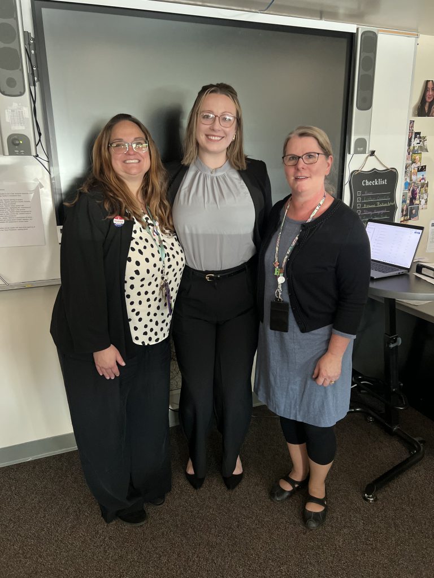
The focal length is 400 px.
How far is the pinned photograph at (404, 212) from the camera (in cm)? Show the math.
Edge pixels: (404, 204), (404, 222)
Actual size ≈ 12.5 cm
Size in pixels = 222 - 204 = 18 px
Depth = focal length × actual size / size in pixels = 400 × 12.5 / 18 = 277.8 cm
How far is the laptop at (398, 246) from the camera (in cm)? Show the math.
Edge pixels: (375, 220), (375, 279)
Actual size ≈ 29.7 cm
Size in pixels = 279 - 220 = 59 px
Depth = focal length × actual size / size in pixels = 400 × 29.7 / 59 = 201.4 cm
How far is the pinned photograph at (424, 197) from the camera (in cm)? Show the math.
Edge pixels: (424, 181), (423, 209)
Actual size ≈ 19.1 cm
Size in pixels = √((424 - 423)² + (209 - 181)²) = 28 px
Depth = focal length × actual size / size in pixels = 400 × 19.1 / 28 = 272.9 cm
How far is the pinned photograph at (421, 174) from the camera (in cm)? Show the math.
Edge pixels: (420, 164), (421, 182)
Actual size ≈ 12.4 cm
Size in pixels = √((421 - 420)² + (182 - 164)²) = 18 px
Depth = focal length × actual size / size in pixels = 400 × 12.4 / 18 = 275.6 cm
